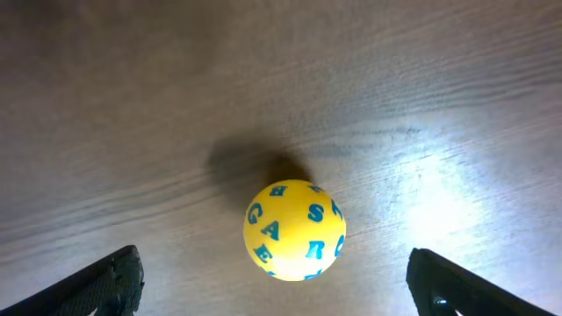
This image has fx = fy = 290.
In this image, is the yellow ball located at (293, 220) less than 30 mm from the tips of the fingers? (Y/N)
N

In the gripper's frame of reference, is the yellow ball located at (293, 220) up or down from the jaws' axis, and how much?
down 29 mm

